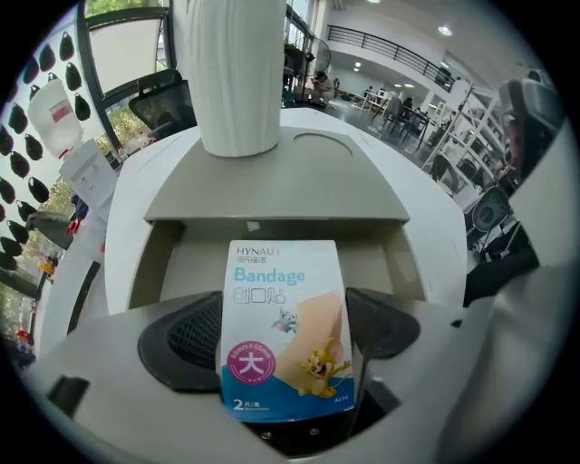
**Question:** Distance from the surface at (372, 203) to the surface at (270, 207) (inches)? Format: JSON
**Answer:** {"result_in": 3.7}

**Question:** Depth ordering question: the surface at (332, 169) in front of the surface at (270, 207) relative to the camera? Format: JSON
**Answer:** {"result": false}

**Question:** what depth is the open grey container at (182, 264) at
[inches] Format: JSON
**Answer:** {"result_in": 4.2}

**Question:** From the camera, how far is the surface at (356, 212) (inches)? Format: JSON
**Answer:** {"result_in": 4.7}

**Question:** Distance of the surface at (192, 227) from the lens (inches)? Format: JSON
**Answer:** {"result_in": 4.7}

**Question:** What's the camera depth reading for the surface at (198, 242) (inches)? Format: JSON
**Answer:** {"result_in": 4.6}

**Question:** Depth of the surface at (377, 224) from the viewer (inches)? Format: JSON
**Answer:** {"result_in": 4.6}

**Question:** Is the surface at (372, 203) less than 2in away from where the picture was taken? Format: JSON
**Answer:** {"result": false}

